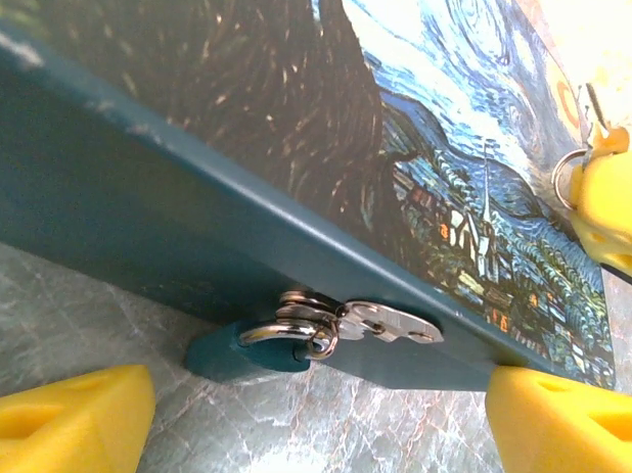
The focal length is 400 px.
Next, the distance between the spot at pixel (620, 314) and the padlock at pixel (247, 353).
1) 0.224 m
2) 0.440 m
2) 0.440 m
Looking at this photo, is the spot at pixel (205, 232) farther from the camera than the table at pixel (94, 316)?
1) Yes
2) No
2) No
At what distance from the camera does the padlock at pixel (247, 353) appear?
1) 0.195 m
2) 0.427 m
3) 0.090 m
4) 0.931 m
3) 0.090 m
Give the depth of the spot at pixel (313, 71) relative to the camera.
1) 0.032 m
2) 0.060 m
2) 0.060 m
From the camera's point of view, is the spot at pixel (56, 289) more than 0.056 m away?
1) Yes
2) No
1) Yes
Along the viewing direction, how far away is the spot at pixel (620, 314)?
1) 0.394 m
2) 0.552 m
1) 0.394 m
What's the straight distance from the spot at pixel (56, 289) over to the spot at pixel (520, 202)?
1) 0.251 m
2) 0.052 m
3) 0.024 m
4) 0.114 m
4) 0.114 m
